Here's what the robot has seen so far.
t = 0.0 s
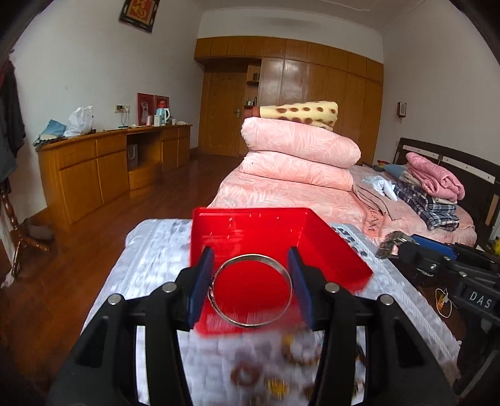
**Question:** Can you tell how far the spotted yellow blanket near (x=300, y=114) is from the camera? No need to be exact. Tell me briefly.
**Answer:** The camera is 92 centimeters from the spotted yellow blanket near (x=300, y=114).

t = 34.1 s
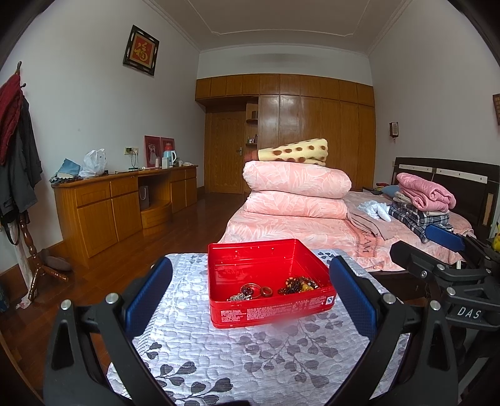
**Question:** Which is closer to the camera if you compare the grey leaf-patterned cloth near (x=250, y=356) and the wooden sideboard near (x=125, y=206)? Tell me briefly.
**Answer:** The nearer one is the grey leaf-patterned cloth.

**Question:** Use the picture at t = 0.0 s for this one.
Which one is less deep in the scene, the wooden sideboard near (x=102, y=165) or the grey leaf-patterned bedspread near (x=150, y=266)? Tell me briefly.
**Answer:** It's the grey leaf-patterned bedspread.

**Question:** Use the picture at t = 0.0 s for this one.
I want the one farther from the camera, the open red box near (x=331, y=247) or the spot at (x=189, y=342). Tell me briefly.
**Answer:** The open red box near (x=331, y=247) is more distant.

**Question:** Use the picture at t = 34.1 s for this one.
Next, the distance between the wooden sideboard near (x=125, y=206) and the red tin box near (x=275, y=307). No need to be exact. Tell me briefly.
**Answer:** Straight line: 172 centimeters.

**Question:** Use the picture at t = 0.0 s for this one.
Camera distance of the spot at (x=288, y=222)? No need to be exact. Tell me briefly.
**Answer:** Its depth is about 42 centimeters.

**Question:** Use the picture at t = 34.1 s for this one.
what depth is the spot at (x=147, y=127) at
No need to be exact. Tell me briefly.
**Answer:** 224 centimeters, roughly.

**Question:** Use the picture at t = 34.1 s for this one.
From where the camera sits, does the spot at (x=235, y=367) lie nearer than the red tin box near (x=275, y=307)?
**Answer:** Yes.

